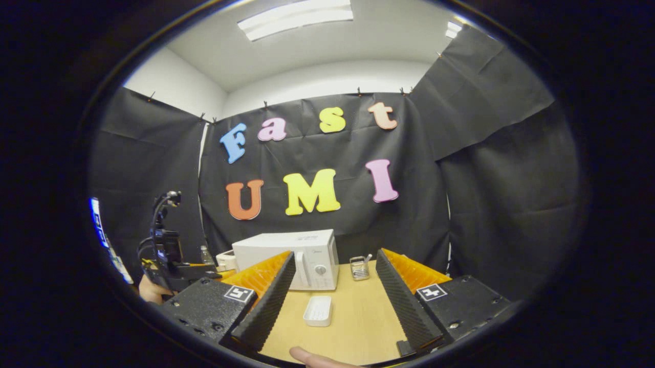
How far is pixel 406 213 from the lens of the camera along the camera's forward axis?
988mm

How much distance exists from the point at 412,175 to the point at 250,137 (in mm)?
1244

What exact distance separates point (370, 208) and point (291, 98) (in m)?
1.366

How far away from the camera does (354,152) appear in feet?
3.602

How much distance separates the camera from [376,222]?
100.6 cm

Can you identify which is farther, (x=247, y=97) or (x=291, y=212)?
(x=247, y=97)

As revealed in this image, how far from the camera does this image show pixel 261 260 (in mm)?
585

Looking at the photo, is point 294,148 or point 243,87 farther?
point 243,87

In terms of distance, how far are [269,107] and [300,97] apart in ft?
1.132

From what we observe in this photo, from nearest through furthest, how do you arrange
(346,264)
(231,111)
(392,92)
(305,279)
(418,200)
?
(305,279) → (346,264) → (418,200) → (392,92) → (231,111)

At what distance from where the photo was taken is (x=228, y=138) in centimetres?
111.7

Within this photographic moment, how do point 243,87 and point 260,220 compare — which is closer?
point 260,220

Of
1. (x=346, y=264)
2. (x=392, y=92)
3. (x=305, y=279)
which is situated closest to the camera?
(x=305, y=279)

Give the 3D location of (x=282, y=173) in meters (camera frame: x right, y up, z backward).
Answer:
(-0.322, 0.109, -1.115)

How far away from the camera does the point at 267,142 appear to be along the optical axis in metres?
1.152

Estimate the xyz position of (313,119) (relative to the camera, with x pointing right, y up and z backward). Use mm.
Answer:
(-120, 594, -1181)

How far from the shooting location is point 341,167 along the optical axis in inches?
43.60

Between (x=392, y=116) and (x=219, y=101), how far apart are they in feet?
7.151

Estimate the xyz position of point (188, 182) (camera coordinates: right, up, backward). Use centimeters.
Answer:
(-110.5, 4.1, -95.3)

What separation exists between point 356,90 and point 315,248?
4.889 feet

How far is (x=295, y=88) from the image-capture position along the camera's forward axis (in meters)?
1.483

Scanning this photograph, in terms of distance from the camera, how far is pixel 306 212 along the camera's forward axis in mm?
1065

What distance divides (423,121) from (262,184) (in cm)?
132.7
